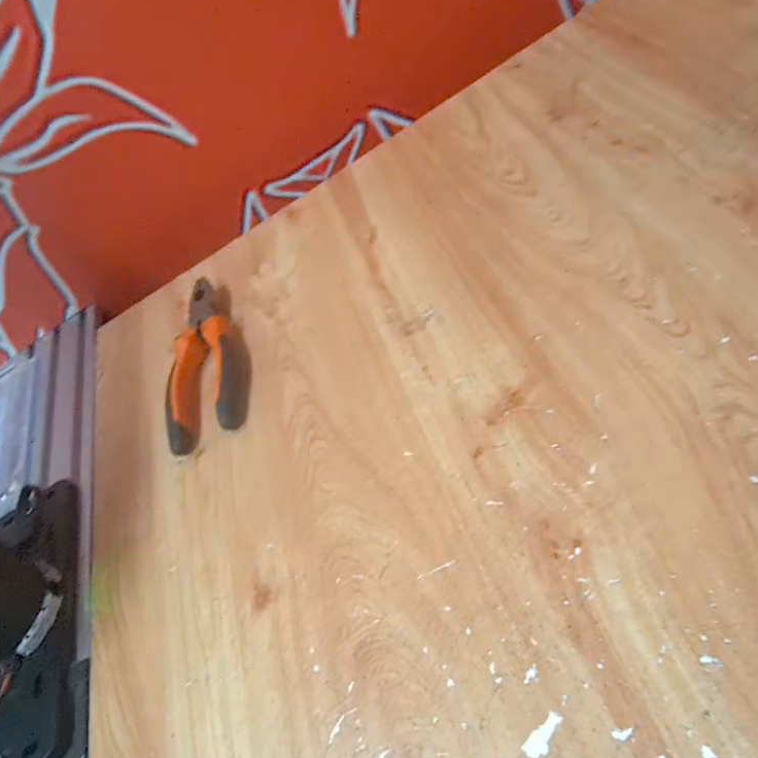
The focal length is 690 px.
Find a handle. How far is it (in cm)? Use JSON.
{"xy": [190, 351], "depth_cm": 49.4}
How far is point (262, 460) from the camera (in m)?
0.44
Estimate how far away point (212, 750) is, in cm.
34.9
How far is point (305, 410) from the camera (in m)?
0.45
